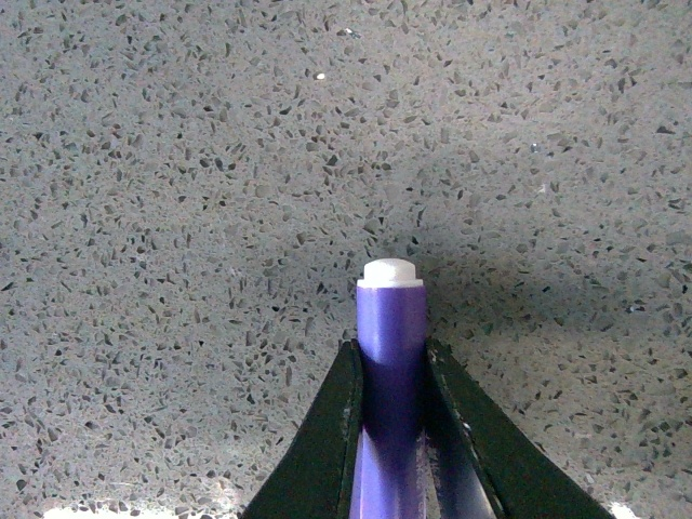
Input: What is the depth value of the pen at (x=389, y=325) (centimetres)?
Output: 9.0 centimetres.
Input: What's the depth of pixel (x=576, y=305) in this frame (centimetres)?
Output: 10.5 centimetres from the camera.
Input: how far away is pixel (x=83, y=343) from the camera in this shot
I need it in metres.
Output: I'd say 0.115 metres.
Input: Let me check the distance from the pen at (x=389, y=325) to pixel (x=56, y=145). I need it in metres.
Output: 0.101 metres
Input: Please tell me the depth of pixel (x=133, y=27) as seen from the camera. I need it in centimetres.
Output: About 11.4 centimetres from the camera.
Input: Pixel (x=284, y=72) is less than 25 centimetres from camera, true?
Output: Yes.
